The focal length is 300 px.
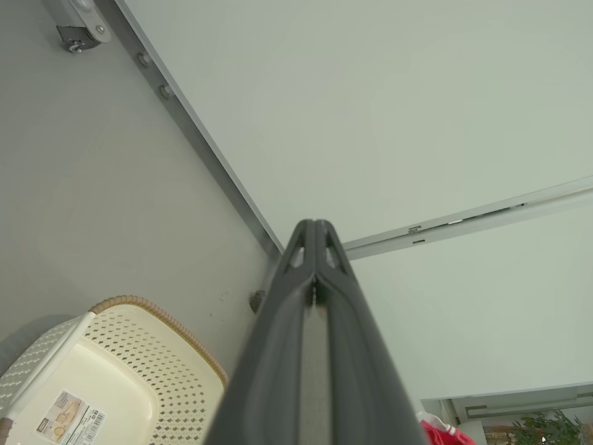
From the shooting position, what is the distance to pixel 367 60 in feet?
2.211

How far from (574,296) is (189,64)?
1.353 metres

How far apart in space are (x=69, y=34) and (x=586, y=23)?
101.2 centimetres

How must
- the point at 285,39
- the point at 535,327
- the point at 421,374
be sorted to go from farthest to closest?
1. the point at 421,374
2. the point at 535,327
3. the point at 285,39

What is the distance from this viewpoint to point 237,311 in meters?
0.851

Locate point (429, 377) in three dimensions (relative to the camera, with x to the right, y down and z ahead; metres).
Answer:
(0.605, 0.704, 1.306)

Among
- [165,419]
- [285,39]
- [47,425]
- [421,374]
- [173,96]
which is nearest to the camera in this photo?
[47,425]

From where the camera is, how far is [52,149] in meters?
0.535

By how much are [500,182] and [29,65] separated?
1059mm

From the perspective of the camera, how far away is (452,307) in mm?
1045

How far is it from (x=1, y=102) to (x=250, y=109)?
47.6cm

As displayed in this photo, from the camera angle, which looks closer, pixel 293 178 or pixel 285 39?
pixel 285 39

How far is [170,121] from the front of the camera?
84.3cm

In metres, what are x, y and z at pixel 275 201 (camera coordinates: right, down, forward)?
(-0.063, -0.064, 0.920)

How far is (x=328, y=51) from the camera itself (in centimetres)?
67.7

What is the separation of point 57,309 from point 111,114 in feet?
1.408

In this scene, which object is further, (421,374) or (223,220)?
(421,374)

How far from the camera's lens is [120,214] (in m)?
0.619

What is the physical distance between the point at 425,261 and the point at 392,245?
4.76 inches

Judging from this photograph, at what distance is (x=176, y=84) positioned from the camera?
77.2cm

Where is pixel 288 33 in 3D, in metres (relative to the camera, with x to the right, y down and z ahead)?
(-0.018, -0.414, 0.670)

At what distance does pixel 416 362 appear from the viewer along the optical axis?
125.9 centimetres
